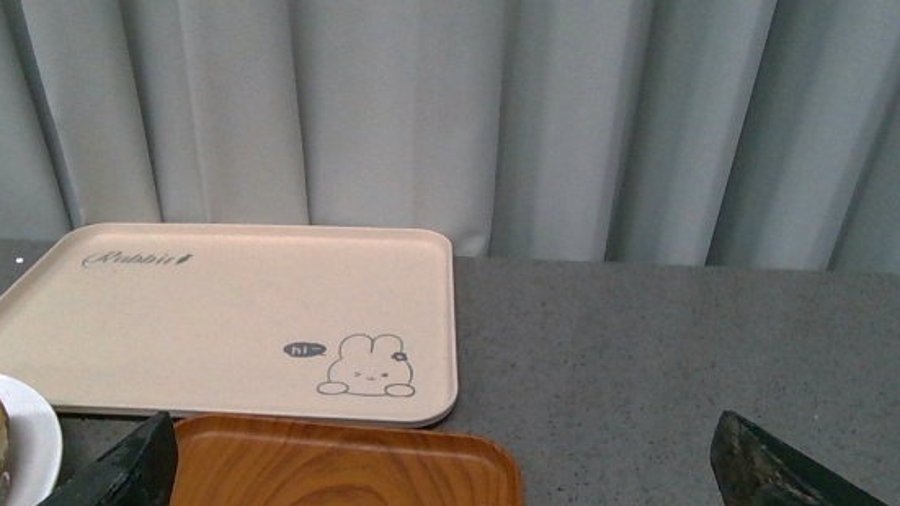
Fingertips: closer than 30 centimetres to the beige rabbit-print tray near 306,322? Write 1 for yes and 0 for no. 0
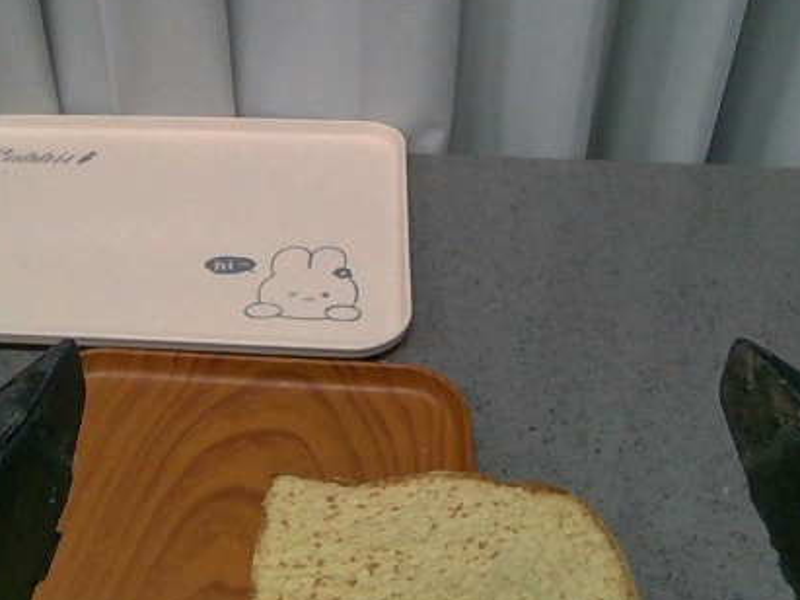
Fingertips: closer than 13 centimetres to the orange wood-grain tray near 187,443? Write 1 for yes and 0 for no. 0
